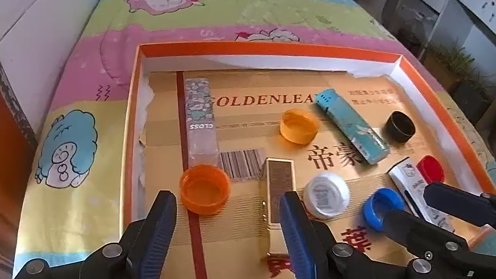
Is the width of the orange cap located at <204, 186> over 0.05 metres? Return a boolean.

false

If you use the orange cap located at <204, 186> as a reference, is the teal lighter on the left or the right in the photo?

right

